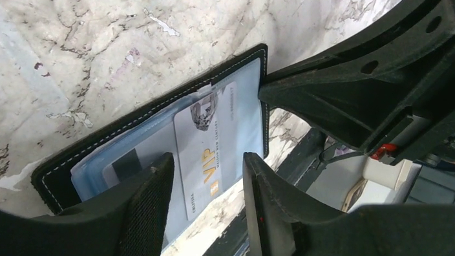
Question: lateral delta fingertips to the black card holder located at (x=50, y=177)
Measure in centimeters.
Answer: 6.1 to the left

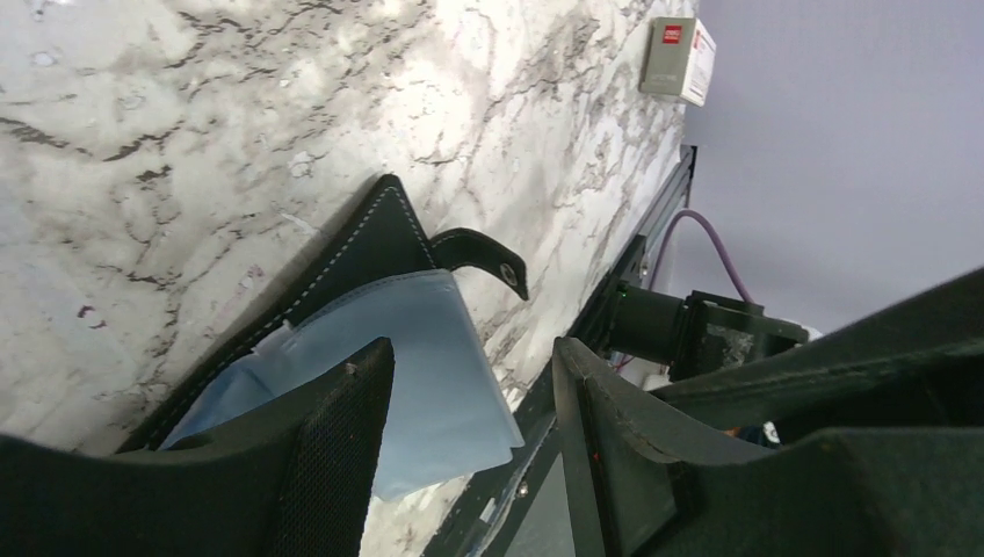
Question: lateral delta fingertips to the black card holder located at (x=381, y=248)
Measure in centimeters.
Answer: 3.0 to the left

